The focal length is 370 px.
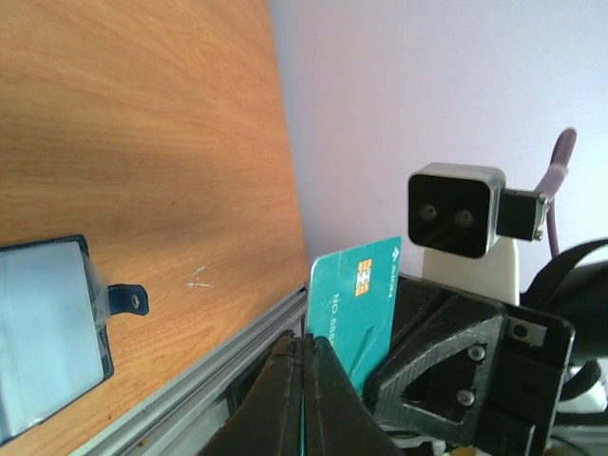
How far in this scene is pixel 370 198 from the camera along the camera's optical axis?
730mm

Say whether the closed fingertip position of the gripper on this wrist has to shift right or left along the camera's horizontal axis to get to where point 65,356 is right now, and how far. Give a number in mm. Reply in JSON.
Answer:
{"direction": "left", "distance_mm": 144}

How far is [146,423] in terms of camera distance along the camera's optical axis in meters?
0.30

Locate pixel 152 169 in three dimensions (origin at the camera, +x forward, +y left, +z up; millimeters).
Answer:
(338, 136, 51)

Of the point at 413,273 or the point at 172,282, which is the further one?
the point at 413,273

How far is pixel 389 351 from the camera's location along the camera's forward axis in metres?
0.14

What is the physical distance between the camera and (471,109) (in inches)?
26.19

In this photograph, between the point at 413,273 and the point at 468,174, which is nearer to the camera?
the point at 468,174

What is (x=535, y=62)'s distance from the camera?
2.063ft

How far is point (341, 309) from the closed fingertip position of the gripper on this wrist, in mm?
20

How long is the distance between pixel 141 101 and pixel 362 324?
1.008 ft

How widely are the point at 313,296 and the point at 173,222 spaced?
0.950 feet

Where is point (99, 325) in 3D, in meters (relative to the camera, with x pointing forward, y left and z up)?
(0.250, 0.137, -0.068)

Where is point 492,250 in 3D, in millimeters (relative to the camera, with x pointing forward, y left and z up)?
(190, -98, -13)

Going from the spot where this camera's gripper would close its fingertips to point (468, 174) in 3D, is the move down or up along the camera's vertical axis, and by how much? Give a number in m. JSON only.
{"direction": "up", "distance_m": 0.058}

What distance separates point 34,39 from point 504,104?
2.217 ft

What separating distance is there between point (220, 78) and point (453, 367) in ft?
1.48

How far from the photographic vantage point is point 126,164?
0.31 metres

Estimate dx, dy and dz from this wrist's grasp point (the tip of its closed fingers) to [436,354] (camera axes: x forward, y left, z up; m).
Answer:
(0.051, -0.053, -0.018)

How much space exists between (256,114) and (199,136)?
0.633 ft

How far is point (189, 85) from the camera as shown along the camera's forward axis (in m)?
0.41

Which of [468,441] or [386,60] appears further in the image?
[386,60]

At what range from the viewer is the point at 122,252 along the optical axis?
291 mm

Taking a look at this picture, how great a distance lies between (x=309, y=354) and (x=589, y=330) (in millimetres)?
211

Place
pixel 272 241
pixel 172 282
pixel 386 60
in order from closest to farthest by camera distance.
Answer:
1. pixel 172 282
2. pixel 272 241
3. pixel 386 60

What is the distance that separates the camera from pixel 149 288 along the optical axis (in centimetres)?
31.4

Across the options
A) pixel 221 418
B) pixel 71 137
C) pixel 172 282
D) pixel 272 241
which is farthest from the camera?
pixel 272 241
